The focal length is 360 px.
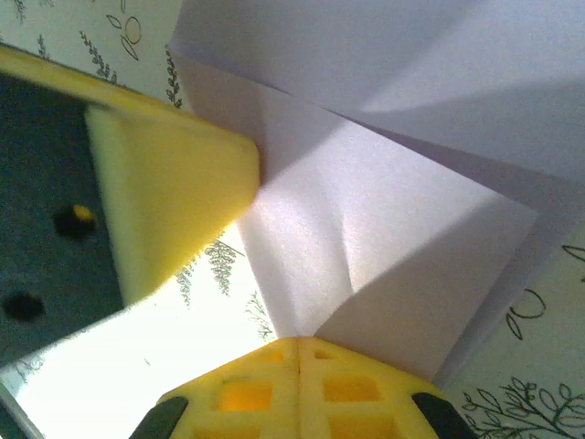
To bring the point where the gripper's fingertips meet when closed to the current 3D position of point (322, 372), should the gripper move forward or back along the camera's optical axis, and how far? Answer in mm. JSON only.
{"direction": "back", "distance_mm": 22}

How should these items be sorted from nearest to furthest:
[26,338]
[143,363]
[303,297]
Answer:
[26,338] → [303,297] → [143,363]

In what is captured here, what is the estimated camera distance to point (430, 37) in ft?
0.206

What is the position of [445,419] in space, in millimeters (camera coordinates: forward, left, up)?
(55, -24, -31)

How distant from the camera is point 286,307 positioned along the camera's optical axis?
9.4 centimetres

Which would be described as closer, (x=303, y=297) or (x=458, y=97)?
(x=458, y=97)

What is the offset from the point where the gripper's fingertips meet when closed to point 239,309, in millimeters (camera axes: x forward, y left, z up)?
(10, 17, 9)

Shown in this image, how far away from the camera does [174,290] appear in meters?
0.118

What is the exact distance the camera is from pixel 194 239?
0.071 metres

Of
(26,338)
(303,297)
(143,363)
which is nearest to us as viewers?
(26,338)

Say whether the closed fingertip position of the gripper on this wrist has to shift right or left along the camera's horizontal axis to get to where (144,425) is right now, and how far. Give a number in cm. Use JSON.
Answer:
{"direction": "left", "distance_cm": 2.5}

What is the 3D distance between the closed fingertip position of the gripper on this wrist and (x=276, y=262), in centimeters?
2.5

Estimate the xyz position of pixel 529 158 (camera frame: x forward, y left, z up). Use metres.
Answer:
(0.059, -0.039, 0.010)

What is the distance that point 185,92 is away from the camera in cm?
9.7

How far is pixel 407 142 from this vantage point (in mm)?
69

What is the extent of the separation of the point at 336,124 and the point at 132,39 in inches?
2.84

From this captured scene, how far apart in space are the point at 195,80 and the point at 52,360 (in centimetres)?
18.2

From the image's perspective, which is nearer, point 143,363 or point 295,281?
point 295,281

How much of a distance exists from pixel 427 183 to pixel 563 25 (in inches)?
1.21

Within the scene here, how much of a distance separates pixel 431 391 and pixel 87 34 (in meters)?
0.140

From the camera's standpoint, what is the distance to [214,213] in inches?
2.93

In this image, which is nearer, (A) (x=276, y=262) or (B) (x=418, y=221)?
(B) (x=418, y=221)

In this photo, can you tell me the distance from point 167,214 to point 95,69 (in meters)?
0.084

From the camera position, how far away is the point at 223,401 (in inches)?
2.65

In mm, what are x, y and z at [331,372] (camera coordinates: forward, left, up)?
(71, -7, -31)

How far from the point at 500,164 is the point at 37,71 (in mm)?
76

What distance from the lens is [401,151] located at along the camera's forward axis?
70 mm
